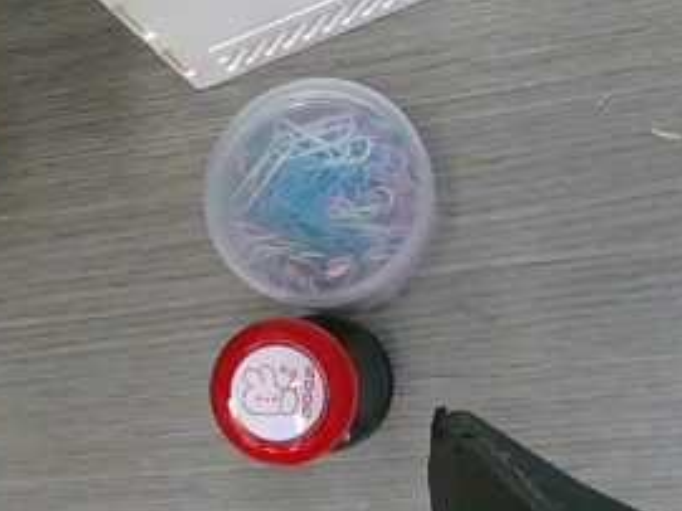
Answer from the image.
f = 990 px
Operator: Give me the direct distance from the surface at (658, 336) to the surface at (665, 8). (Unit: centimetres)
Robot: 9.4
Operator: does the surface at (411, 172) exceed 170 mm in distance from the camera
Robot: yes
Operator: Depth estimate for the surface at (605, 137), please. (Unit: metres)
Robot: 0.300
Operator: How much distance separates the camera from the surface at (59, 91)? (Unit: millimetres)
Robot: 328
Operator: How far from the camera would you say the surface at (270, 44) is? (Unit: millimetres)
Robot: 304
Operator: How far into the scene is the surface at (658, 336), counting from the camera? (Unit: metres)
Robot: 0.292
